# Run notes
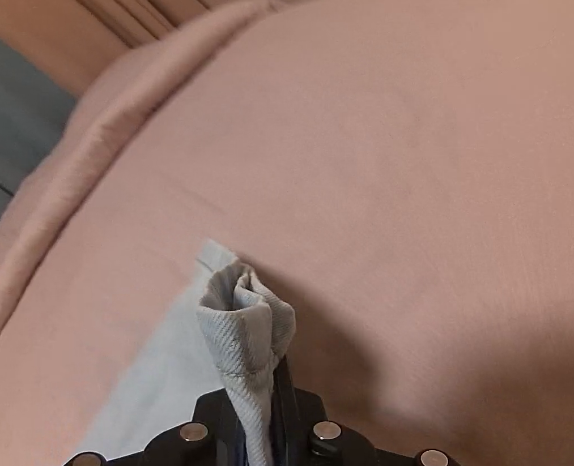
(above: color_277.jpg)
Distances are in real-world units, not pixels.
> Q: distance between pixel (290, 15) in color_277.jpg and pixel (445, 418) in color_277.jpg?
571 millimeters.
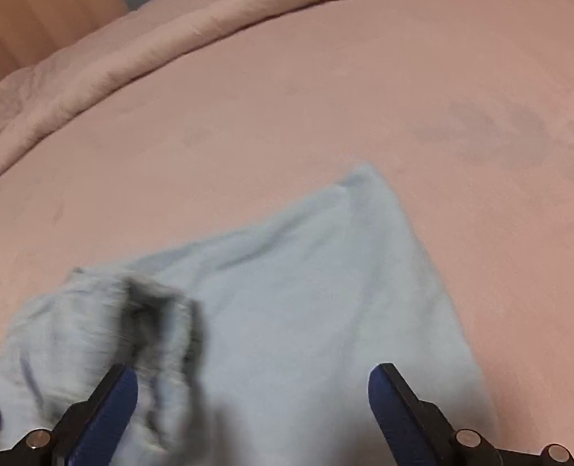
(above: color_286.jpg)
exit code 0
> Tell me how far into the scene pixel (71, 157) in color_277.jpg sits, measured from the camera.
560 millimeters.
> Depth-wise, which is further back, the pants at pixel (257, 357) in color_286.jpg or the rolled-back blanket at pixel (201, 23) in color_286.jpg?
The rolled-back blanket.
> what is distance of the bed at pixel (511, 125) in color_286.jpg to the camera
216 millimeters.
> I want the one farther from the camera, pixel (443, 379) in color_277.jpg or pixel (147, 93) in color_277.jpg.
Pixel (147, 93) in color_277.jpg.
